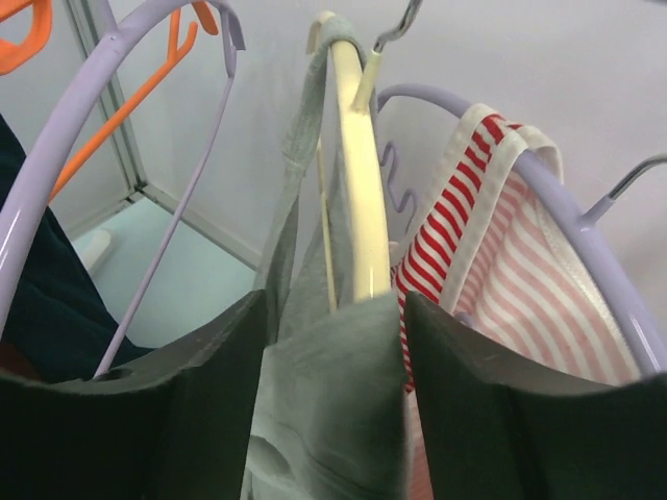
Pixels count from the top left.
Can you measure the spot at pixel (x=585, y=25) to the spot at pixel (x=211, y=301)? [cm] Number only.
56.6
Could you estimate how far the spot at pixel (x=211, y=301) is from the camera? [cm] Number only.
63.8
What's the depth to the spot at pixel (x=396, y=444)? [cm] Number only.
12.9
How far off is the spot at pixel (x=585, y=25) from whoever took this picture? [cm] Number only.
27.7
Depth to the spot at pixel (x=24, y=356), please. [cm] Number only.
27.9
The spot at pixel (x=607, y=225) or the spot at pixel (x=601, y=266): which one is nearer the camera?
spot at pixel (x=601, y=266)
